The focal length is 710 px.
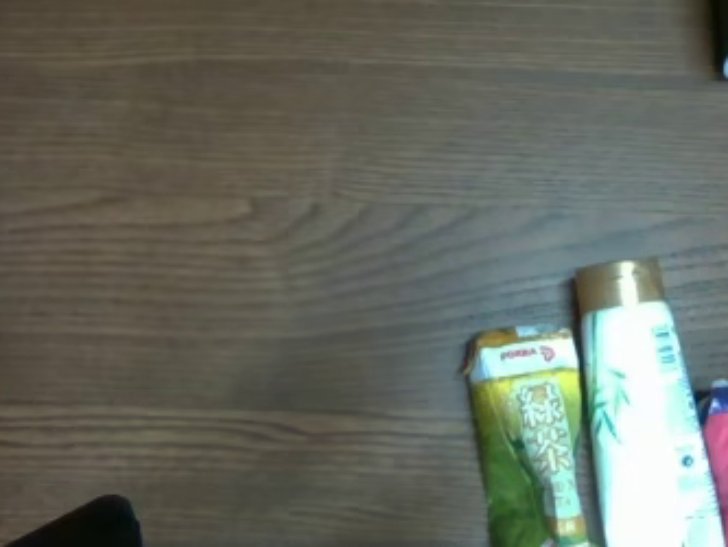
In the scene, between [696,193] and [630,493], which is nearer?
[630,493]

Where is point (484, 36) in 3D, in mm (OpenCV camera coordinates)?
(76, -149, 443)

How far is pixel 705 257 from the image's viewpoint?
1.323 ft

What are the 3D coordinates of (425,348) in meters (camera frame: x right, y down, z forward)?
(0.037, 0.044, 0.414)

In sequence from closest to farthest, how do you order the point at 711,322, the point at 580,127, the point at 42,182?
the point at 711,322
the point at 580,127
the point at 42,182

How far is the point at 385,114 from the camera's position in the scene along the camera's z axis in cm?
44.1

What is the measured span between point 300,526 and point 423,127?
24.2 cm

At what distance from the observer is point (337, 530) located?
403mm

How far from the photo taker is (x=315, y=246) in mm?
432

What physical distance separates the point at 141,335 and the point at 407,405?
157mm

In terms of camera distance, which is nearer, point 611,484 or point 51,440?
point 611,484

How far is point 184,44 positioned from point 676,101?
306 mm

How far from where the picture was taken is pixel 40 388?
1.432ft

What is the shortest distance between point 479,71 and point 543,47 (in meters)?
0.044

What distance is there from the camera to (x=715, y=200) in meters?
0.408

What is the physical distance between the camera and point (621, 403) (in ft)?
1.170

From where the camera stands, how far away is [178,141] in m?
0.453

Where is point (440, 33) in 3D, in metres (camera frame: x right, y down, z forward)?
(0.049, -0.150, 0.446)

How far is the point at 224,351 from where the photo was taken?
16.85 inches

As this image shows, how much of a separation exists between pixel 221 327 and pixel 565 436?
205 mm

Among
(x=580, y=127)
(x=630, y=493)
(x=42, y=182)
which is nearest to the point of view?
(x=630, y=493)

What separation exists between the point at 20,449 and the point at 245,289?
14.9 centimetres

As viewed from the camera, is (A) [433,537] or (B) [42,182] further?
(B) [42,182]
